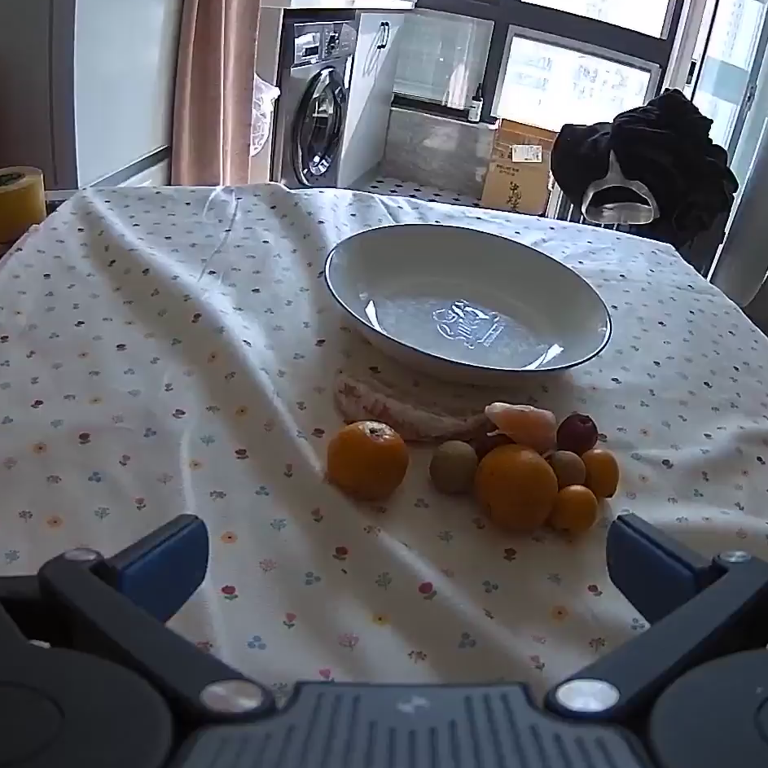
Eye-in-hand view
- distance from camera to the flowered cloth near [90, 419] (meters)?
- 0.30 meters
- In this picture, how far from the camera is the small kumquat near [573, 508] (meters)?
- 0.29 meters
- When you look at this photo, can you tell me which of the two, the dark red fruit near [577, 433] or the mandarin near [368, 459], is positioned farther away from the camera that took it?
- the dark red fruit
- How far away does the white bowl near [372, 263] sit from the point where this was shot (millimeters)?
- 459 millimeters
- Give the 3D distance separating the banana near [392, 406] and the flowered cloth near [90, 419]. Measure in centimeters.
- 17 centimeters
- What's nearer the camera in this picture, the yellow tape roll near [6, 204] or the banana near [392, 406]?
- the banana
